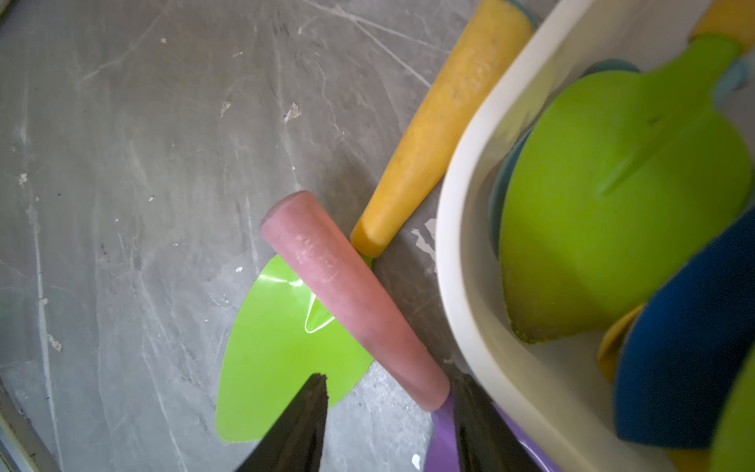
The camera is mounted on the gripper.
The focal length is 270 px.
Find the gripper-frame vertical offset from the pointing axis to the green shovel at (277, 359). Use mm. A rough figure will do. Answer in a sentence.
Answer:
Go 34 mm down.
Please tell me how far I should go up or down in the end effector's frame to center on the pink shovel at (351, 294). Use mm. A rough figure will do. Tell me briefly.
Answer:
20 mm up relative to the gripper axis.
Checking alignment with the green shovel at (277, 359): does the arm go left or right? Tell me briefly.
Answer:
Should be left.
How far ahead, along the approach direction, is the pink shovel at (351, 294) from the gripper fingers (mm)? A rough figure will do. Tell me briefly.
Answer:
25 mm more.
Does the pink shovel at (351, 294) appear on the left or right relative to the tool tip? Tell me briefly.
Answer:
Hmm, left.
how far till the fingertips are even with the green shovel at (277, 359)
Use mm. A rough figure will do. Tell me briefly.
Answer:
Approximately 40 mm.
